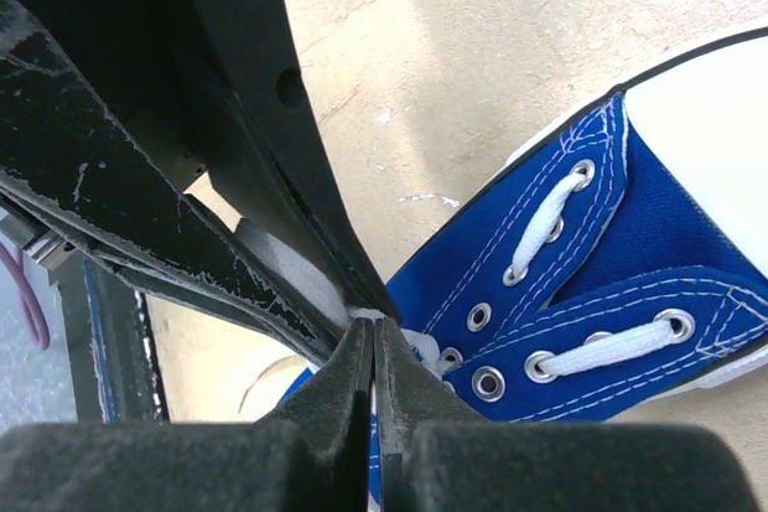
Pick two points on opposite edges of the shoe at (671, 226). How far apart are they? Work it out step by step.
Actual span ≈ 8.5 cm
Edges: (611, 88), (736, 375)
Apparent span = sqrt((736 - 611)^2 + (375 - 88)^2) = 313 px
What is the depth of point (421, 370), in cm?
10.4
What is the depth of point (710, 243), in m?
0.127
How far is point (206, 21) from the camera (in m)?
0.095
